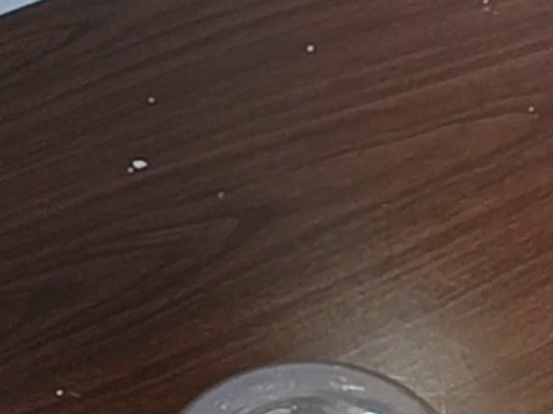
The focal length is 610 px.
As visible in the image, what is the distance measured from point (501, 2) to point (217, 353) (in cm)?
32.3

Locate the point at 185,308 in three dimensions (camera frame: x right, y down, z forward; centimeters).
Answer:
(-4.9, 5.4, 32.1)

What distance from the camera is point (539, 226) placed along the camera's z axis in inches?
13.27

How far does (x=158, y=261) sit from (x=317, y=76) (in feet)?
0.514

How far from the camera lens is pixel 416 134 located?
1.204 ft

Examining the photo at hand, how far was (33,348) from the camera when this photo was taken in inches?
12.25

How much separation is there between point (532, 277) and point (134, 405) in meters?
0.227

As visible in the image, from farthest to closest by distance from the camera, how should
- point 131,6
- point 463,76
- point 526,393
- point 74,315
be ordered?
point 131,6 > point 463,76 > point 74,315 > point 526,393

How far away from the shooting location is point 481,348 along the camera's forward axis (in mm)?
308

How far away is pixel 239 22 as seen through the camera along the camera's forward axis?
0.410 meters

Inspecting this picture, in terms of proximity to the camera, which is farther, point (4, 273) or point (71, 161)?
point (71, 161)

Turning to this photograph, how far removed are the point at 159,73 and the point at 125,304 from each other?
0.516 feet

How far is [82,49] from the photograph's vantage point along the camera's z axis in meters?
0.403

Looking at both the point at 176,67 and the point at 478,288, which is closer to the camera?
the point at 478,288

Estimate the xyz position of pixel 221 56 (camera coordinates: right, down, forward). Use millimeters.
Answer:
(-37, -100, 396)

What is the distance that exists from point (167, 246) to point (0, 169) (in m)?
0.125

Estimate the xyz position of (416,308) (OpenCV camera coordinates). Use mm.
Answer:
(75, 55, 318)

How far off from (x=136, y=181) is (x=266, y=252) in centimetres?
8.9

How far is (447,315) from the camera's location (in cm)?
31.6

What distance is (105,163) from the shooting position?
0.361 m

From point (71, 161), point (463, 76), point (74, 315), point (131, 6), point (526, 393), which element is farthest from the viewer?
point (131, 6)

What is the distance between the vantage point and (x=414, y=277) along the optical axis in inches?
12.85

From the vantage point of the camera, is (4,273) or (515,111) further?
(515,111)
